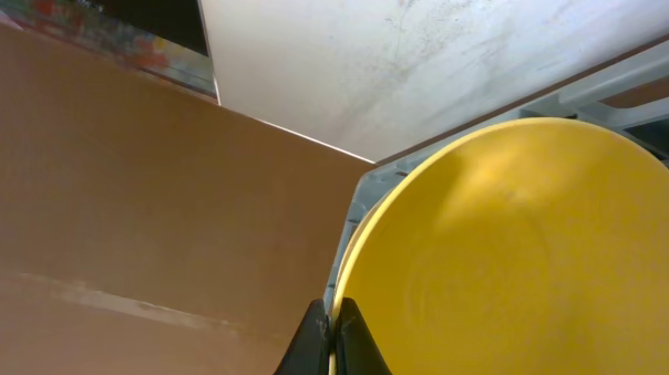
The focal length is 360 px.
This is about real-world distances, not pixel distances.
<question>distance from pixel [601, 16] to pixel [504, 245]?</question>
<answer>around 23.3 cm</answer>
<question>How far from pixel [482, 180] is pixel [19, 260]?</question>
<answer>around 79.8 cm</answer>
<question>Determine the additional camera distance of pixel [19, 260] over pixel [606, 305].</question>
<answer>around 49.3 cm</answer>
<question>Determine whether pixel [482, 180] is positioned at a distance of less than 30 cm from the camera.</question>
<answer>yes</answer>
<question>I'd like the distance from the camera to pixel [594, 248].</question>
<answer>around 13.8 cm</answer>
